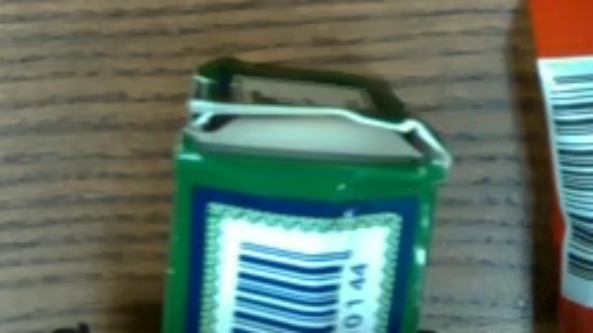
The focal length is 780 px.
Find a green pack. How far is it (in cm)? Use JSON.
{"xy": [310, 165], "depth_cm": 7.2}
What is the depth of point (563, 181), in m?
0.099
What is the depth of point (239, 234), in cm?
7.3
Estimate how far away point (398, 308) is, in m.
0.076
